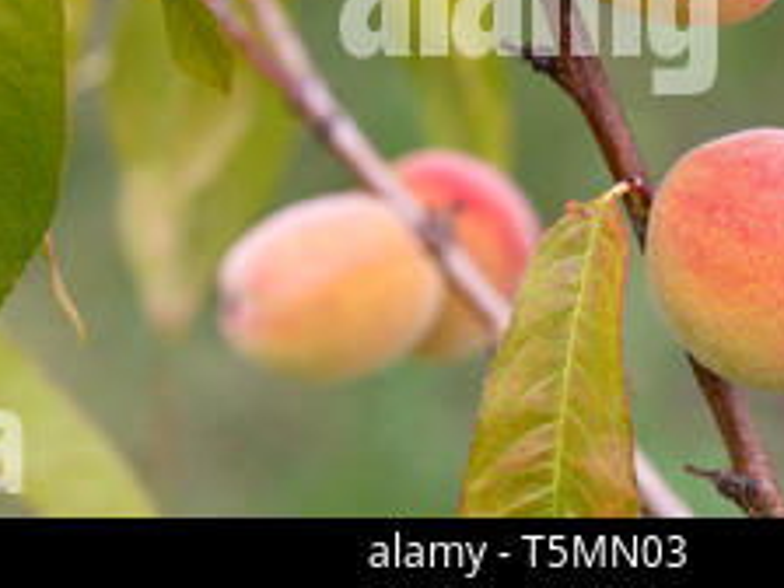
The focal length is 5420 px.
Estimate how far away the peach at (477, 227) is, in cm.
156.5
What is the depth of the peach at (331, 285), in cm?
158.0
